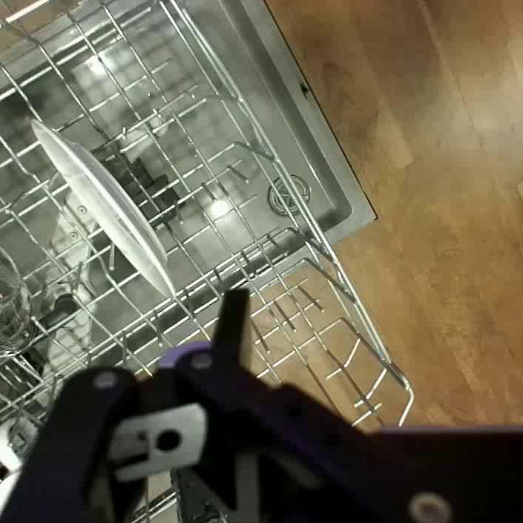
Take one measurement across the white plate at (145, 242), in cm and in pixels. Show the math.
Actual size ≈ 16.1 cm
Opposite edges: (46, 126), (173, 285)
Size in pixels = √((173 − 46)² + (285 − 126)²) = 203 px
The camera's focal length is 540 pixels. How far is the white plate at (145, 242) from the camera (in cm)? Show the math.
Depth = focal length × actual size ÷ size in pixels = 540 × 16.1 ÷ 203 = 42.8 cm
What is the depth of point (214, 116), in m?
0.992
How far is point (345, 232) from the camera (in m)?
1.065
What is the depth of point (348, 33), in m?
1.187
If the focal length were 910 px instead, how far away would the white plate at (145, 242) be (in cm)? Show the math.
Depth = focal length × actual size ÷ size in pixels = 910 × 16.1 ÷ 203 = 72.2 cm
